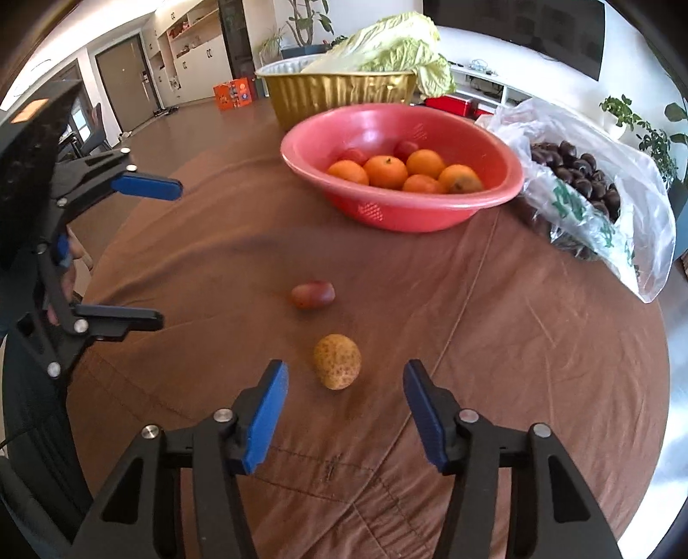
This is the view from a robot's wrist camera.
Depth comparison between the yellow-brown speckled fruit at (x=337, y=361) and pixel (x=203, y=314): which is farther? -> Pixel (x=203, y=314)
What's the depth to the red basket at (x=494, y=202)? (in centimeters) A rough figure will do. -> 13 centimetres
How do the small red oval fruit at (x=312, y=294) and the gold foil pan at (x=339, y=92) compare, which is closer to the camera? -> The small red oval fruit
